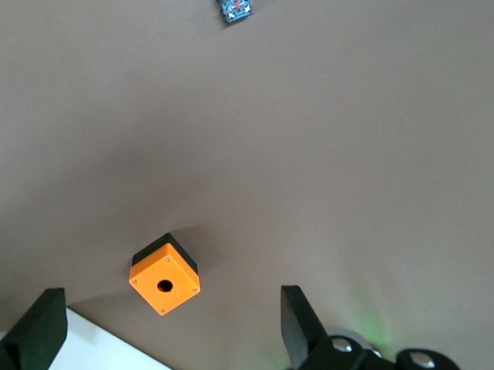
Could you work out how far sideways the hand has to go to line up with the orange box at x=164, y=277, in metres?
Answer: 0.03 m left
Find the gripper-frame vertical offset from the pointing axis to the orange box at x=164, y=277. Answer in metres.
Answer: 0.14 m down
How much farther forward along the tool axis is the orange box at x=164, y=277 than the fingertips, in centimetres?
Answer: 33 cm
